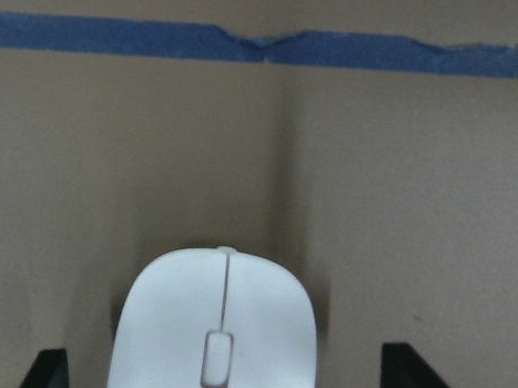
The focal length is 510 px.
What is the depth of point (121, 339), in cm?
14.1
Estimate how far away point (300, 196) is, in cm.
15.3
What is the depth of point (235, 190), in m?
0.153
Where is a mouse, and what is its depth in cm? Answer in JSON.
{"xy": [214, 351], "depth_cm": 14.0}
